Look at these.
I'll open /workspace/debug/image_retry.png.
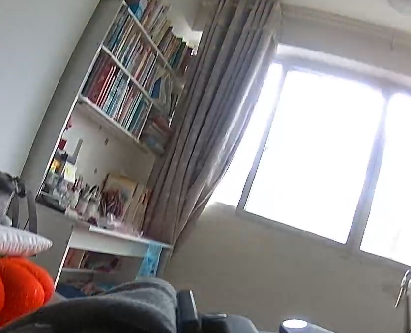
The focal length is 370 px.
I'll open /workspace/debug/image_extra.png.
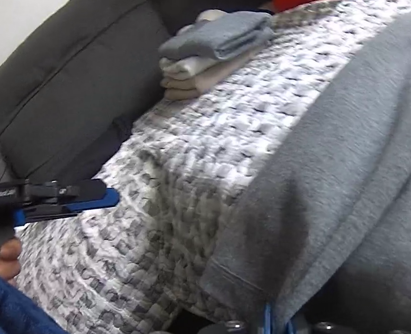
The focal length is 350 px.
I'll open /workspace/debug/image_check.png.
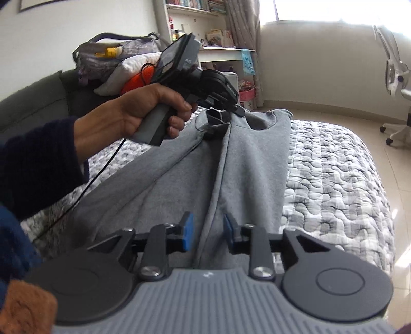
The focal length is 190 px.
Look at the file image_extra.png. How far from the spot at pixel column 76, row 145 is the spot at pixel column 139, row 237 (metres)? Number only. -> 0.50
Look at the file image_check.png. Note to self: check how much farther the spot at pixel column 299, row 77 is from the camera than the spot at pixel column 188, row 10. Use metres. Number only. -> 0.38
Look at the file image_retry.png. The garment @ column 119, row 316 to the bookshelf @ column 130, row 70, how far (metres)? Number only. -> 1.96
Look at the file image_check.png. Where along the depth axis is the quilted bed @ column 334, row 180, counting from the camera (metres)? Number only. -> 0.21
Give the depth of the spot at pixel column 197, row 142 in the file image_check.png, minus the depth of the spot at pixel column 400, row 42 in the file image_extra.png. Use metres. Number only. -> 0.20
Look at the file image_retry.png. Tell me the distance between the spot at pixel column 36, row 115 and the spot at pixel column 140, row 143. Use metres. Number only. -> 0.80
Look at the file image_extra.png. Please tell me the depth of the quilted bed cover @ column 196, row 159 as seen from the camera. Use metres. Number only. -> 0.33
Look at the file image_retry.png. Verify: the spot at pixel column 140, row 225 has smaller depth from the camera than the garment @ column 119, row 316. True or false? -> False
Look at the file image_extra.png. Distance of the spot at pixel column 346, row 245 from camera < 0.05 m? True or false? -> False
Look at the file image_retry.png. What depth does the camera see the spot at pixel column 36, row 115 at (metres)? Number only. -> 1.51
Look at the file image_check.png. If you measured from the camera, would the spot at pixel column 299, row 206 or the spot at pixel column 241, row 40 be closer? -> spot at pixel column 299, row 206
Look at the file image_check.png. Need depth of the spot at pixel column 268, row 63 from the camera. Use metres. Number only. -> 1.93
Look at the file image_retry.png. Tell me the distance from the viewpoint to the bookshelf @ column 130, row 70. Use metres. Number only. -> 1.92
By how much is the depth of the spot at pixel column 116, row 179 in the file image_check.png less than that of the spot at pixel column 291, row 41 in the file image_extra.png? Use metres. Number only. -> 0.23
